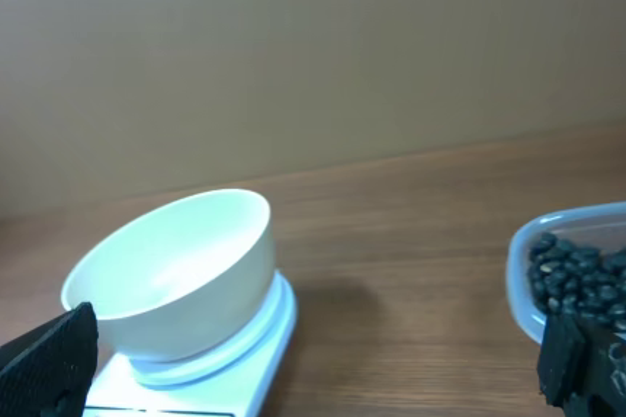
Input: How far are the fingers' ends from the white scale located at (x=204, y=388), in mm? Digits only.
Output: 277
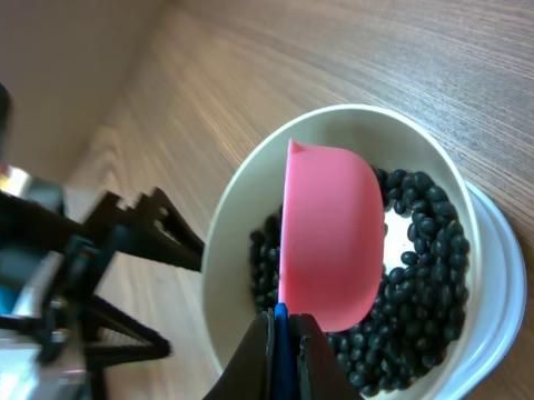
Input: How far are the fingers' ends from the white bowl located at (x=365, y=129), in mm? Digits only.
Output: 139
